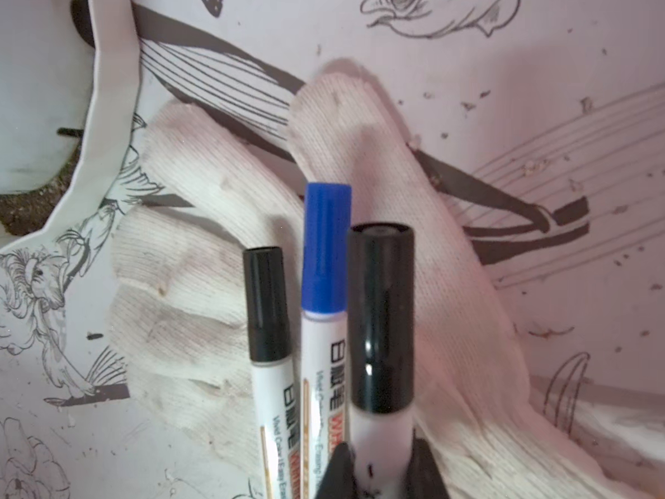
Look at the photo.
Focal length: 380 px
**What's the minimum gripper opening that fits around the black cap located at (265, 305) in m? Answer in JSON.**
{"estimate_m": 0.013}

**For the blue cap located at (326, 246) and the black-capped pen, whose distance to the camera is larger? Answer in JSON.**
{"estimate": "blue cap"}

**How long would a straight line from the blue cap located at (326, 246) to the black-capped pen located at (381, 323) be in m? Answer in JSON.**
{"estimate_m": 0.039}

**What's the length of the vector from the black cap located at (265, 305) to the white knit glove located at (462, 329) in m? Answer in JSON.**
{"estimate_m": 0.063}

